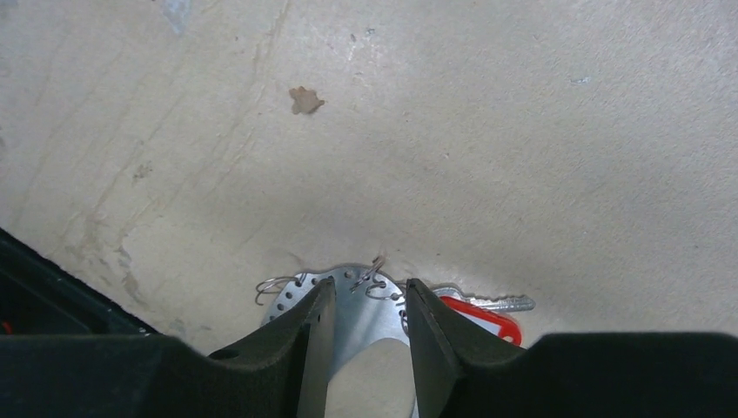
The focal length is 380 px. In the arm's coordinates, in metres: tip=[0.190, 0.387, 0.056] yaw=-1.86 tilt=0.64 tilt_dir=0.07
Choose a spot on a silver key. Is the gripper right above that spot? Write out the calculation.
Silver key: pixel (508, 304)
Where the gripper would land: (393, 272)
Error right in the image ≈ 0.057 m
Error up in the image ≈ -0.012 m
Image right, in the arm's axes = (cos(yaw), sin(yaw)) = (cos(-1.86), sin(-1.86)) = (-0.285, -0.958)
Image up, in the arm's axes = (-sin(yaw), cos(yaw)) = (0.958, -0.285)
Move = error right × image right + error up × image up = 0.057 × (-0.285, -0.958) + (-0.012) × (0.958, -0.285) = (-0.028, -0.051) m
New position = tip + move = (0.190, 0.387) + (-0.028, -0.051) = (0.162, 0.336) m
Distance to move = √((-0.028)² + (-0.051)²) = 0.058 m
Lined up (within 0.02 m)? 0.058 ≥ 0.02, so no
